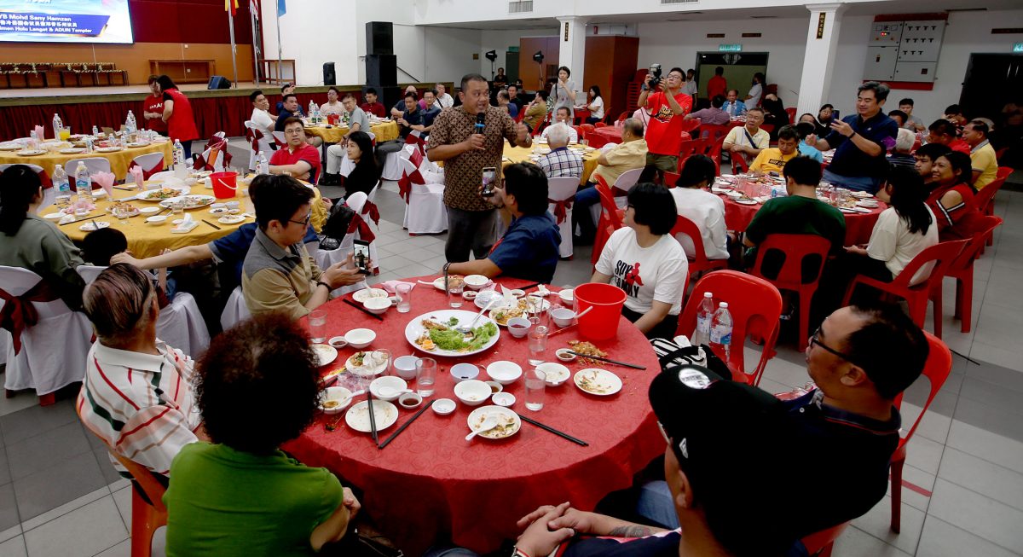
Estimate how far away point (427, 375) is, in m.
1.981
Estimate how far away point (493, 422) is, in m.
1.817
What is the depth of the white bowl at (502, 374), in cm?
209.0
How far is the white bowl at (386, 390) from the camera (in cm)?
197.7
